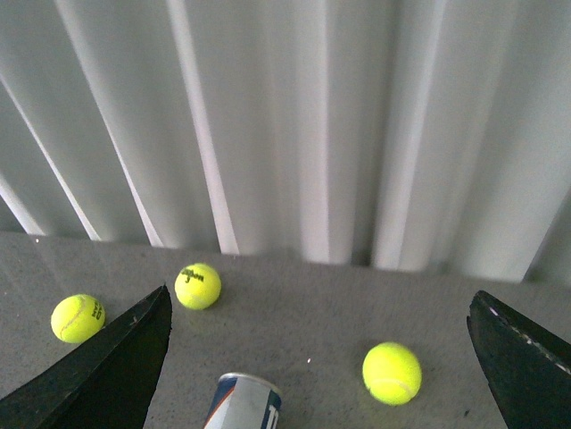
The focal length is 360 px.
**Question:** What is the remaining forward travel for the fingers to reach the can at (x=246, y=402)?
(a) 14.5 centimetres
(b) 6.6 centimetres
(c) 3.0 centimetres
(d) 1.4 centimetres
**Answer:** (a) 14.5 centimetres

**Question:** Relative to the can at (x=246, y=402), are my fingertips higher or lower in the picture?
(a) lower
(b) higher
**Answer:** (b) higher

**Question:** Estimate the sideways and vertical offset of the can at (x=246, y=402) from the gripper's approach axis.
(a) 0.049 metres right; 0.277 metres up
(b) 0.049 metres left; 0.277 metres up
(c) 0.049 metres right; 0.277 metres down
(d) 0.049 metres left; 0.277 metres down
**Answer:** (d) 0.049 metres left; 0.277 metres down

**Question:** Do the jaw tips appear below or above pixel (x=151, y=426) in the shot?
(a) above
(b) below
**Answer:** (a) above

